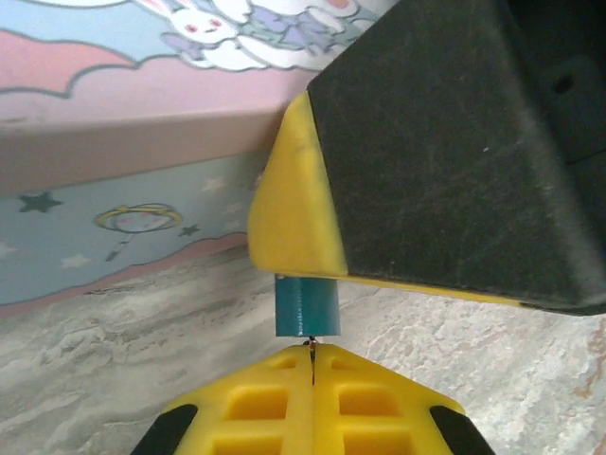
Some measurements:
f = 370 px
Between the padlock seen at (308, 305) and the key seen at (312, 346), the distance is 10 mm.
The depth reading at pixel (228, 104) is 69 mm.
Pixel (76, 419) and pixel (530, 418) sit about 173 mm from each other.
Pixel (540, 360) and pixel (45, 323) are 203 mm apart.
